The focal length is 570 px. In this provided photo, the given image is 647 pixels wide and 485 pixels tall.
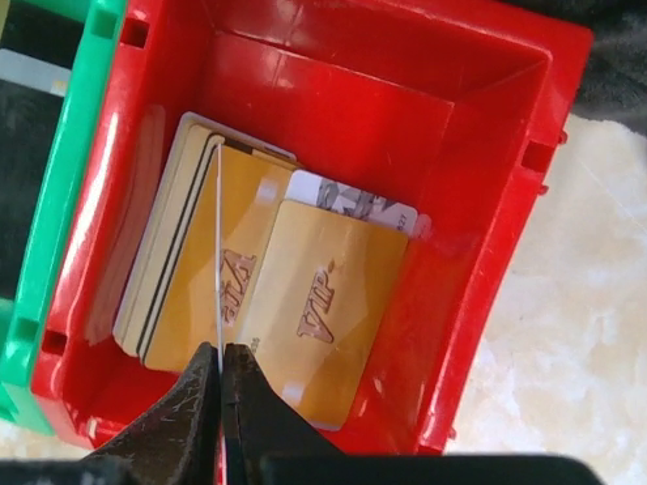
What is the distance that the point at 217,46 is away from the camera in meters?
0.222

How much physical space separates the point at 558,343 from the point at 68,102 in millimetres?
210

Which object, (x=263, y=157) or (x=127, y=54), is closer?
(x=127, y=54)

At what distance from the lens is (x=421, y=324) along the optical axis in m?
0.187

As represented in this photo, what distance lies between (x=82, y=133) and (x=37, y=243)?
0.034m

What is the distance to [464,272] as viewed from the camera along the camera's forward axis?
0.166 m

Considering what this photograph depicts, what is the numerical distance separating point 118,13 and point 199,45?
58mm

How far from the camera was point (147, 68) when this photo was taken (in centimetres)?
15.1

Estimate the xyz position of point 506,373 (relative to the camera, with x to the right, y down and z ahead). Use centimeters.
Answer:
(7.6, 5.5, 24.7)

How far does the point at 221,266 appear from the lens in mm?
210

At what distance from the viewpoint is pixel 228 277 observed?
21.4 centimetres

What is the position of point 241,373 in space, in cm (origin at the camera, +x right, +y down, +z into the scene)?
(-1.7, 2.7, 11.4)

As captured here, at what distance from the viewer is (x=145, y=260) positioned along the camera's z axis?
0.194 meters

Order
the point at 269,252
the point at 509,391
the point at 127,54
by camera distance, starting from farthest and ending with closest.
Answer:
the point at 509,391 → the point at 269,252 → the point at 127,54

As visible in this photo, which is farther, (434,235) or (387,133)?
(387,133)

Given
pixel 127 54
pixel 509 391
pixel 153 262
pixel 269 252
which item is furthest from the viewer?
pixel 509 391

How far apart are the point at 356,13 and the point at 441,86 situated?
0.196 feet

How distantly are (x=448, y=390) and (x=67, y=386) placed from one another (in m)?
0.113

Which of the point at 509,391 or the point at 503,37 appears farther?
the point at 509,391

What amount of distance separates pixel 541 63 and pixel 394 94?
0.077 m

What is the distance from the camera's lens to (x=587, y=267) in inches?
9.68

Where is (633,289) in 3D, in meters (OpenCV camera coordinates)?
(0.124, 0.020, 0.248)

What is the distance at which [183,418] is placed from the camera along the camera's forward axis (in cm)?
8.8
